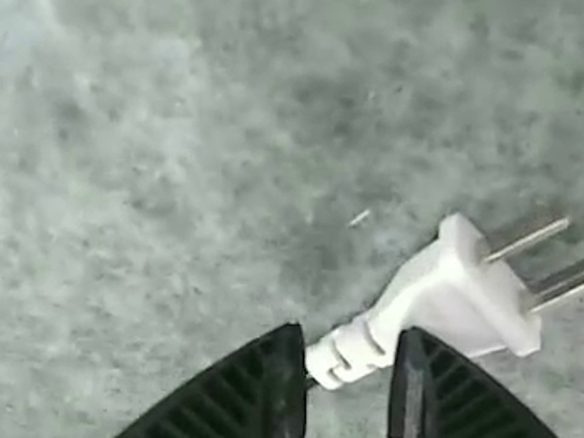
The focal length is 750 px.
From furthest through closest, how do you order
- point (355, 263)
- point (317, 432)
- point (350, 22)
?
point (317, 432) > point (355, 263) > point (350, 22)

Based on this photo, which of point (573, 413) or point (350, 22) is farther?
point (573, 413)

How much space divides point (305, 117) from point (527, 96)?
0.104 ft

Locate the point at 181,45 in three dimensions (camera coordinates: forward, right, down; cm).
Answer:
(10.3, -1.5, -2.3)

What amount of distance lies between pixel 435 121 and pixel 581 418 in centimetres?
7.2

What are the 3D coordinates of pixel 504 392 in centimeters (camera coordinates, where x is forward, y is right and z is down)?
(10.7, 3.1, 2.5)

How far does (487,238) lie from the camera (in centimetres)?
11.8

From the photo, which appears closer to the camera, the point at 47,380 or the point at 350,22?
the point at 350,22

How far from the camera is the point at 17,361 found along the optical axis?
13.8 centimetres

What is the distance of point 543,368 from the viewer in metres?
0.134

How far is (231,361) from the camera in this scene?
0.378ft

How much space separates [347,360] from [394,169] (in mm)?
36

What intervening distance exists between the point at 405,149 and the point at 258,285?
0.035 meters

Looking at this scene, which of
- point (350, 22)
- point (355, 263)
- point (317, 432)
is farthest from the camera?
point (317, 432)

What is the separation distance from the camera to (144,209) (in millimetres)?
118

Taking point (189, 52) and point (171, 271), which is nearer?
point (189, 52)

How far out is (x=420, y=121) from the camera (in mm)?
107

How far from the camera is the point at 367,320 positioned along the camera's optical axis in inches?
4.96

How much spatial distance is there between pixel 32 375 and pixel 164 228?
0.139 feet

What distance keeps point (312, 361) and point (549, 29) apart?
0.068 meters

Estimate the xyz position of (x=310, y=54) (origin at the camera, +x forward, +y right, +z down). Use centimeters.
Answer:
(10.2, 0.3, -2.2)

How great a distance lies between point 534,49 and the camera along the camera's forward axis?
10.0cm

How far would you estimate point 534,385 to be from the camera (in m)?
0.136
